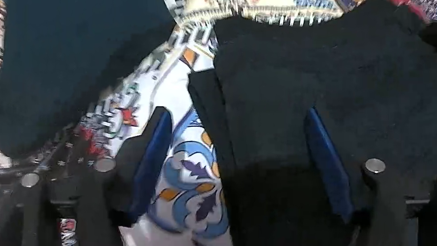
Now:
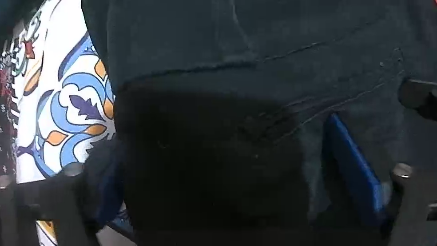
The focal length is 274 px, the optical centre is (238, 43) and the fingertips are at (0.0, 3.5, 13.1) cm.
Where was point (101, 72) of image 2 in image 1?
[207, 141]
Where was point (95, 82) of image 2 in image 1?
[203, 148]
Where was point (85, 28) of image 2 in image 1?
[190, 104]
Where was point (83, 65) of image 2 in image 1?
[190, 135]
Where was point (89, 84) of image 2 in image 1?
[198, 150]
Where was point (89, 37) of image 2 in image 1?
[194, 112]
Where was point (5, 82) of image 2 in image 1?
[95, 142]
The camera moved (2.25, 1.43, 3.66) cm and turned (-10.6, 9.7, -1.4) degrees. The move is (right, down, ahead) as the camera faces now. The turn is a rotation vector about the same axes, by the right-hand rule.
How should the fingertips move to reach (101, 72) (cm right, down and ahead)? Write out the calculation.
Same point in image 1: (207, 141)
Lens distortion: too large to triangulate
Depth by eye ≈ 12.3 cm
Right of the camera ≈ -6.8 cm
Down from the camera ≈ 1.4 cm
From the fingertips = (right, down, depth) - fingertips = (-6.8, 1.4, 12.3) - (0.0, 3.5, 13.1) = (-6.8, -2.1, -0.8) cm
Between the fingers? no
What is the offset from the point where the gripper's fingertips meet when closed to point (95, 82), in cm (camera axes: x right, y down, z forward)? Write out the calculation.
Same point in image 1: (203, 148)
Lens distortion: too large to triangulate
Depth by eye ≈ 12.0 cm
Right of the camera ≈ -7.0 cm
Down from the camera ≈ 1.9 cm
From the fingertips = (right, down, depth) - fingertips = (-7.0, 1.9, 12.0) - (0.0, 3.5, 13.1) = (-7.0, -1.6, -1.1) cm
Between the fingers? no
